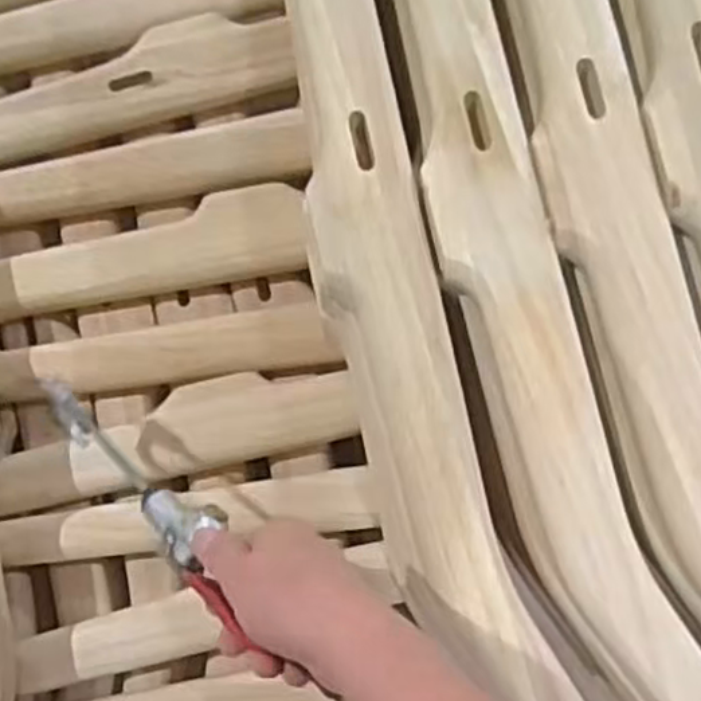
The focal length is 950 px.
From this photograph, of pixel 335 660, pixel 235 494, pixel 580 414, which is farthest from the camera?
pixel 235 494

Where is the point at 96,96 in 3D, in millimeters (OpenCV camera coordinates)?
(-196, -192, 750)

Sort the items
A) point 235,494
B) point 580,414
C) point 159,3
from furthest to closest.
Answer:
point 159,3
point 235,494
point 580,414

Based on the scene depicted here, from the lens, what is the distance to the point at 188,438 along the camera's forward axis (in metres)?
0.70

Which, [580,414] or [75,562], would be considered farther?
[75,562]

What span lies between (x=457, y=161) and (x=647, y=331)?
138 mm

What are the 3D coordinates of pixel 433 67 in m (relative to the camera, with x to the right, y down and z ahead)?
(0.044, -0.154, 0.562)

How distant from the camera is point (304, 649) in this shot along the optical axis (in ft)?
1.29

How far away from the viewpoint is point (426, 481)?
20.69 inches

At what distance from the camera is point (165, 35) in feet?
2.43

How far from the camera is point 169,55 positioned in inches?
29.07

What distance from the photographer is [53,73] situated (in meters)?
0.79

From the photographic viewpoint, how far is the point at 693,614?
21.16 inches

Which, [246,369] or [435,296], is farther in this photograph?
[246,369]

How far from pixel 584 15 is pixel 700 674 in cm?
36.1

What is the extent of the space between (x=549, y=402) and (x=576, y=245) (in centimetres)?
8.8

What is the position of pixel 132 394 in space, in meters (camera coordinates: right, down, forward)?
(-0.171, 0.035, 0.737)

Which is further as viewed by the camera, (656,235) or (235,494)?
(235,494)

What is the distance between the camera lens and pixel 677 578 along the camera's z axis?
0.54m

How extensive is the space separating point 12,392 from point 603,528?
446 millimetres

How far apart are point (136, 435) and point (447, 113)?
32.3cm

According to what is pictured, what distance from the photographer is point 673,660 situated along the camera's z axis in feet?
1.65

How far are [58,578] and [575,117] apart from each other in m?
0.48
